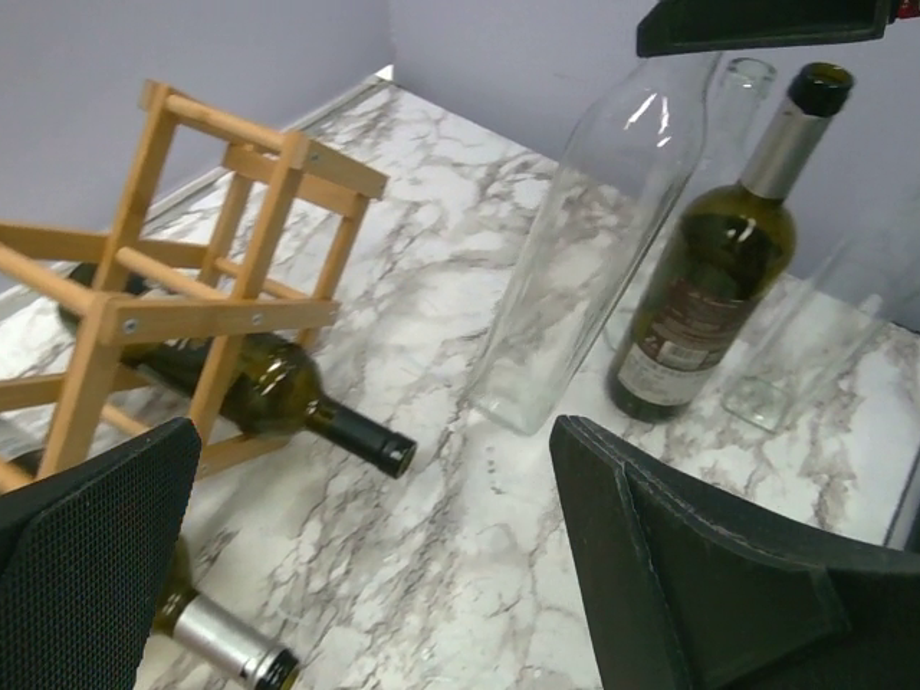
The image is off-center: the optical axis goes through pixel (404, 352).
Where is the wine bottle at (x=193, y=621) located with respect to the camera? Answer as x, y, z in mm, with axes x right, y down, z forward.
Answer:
(-115, 147, 338)
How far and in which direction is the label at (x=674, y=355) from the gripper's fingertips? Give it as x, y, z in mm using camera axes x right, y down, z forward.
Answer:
(203, -16, 301)
